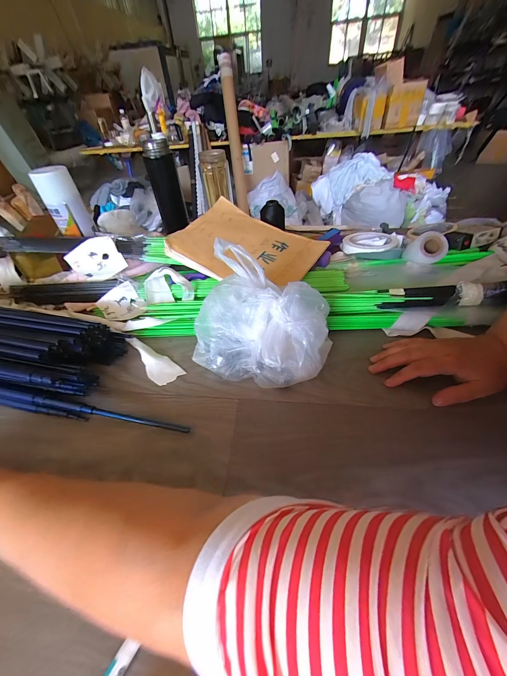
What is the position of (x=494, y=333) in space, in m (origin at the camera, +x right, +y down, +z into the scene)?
(0.304, -0.006, 0.329)

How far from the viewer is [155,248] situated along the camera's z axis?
515mm

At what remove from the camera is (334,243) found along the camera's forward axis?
570 millimetres

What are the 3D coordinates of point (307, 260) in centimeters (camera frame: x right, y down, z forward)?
(9.7, -13.9, 47.0)

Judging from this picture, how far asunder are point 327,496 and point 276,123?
2648mm

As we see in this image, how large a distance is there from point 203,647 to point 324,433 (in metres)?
0.21

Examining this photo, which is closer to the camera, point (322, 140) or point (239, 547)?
point (239, 547)

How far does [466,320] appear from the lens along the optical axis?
0.38 metres

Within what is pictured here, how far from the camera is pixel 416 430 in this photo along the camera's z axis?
293 mm

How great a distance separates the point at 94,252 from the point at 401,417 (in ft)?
1.87

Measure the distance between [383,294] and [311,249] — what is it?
17.2 cm

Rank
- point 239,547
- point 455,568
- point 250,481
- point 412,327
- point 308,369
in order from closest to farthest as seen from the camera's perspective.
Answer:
point 455,568
point 239,547
point 250,481
point 308,369
point 412,327

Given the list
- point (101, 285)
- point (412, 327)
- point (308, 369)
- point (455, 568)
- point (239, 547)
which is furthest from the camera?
point (101, 285)

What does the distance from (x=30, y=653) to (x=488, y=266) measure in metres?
0.69

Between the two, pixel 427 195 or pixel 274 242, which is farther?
pixel 427 195

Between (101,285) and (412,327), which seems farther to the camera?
(101,285)

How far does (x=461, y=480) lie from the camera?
10.20 inches

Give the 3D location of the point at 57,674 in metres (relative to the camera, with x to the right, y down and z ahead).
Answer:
(-0.140, 0.241, 0.187)

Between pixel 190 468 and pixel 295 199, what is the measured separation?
2197 millimetres

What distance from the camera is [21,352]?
0.34 metres

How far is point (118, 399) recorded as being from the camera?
35.0 centimetres

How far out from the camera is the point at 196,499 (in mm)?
185

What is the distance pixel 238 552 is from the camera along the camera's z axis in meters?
0.14
